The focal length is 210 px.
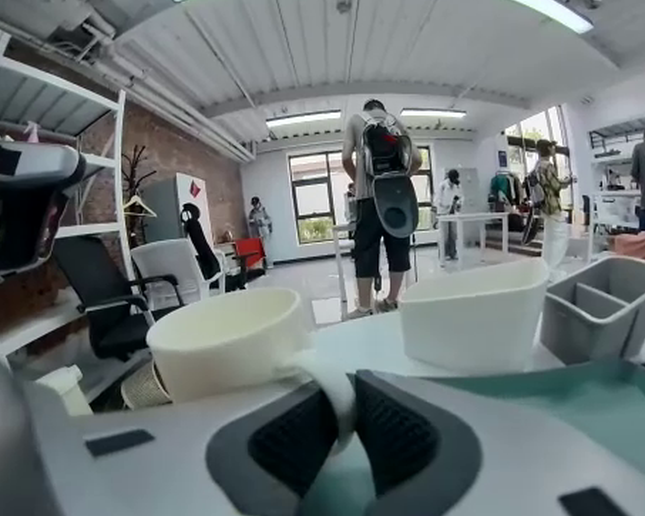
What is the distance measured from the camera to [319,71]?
8.064 feet

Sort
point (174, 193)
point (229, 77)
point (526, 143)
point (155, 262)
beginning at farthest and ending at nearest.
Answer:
point (526, 143) → point (229, 77) → point (174, 193) → point (155, 262)

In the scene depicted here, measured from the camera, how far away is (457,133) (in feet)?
13.99

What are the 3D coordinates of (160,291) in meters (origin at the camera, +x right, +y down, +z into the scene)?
(-1.169, 0.228, 1.365)

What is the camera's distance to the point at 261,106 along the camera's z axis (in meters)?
2.90

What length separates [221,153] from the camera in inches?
160.40

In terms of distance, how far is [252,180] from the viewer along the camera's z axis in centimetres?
480.1

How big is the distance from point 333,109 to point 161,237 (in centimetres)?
344.0

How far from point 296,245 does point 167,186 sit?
10.625 ft

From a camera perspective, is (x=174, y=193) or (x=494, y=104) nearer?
(x=174, y=193)

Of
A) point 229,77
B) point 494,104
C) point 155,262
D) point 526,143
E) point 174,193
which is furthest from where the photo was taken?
point 526,143

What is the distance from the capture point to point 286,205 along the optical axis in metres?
4.84

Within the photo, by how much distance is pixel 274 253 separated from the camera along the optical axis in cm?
505.6

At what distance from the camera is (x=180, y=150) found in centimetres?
277.9

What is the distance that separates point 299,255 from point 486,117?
5.23m

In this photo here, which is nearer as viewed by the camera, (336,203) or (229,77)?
(229,77)

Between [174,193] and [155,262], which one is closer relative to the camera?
[155,262]

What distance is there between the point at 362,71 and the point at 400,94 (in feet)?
2.29

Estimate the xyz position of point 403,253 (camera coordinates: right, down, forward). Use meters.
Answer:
(0.627, -0.042, 1.589)

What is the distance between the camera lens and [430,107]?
329.9cm

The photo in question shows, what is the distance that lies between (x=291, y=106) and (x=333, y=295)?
3.21m

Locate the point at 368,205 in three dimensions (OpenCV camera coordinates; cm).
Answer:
(32.2, -37.5, 149.5)

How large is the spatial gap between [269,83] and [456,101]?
315.8 cm
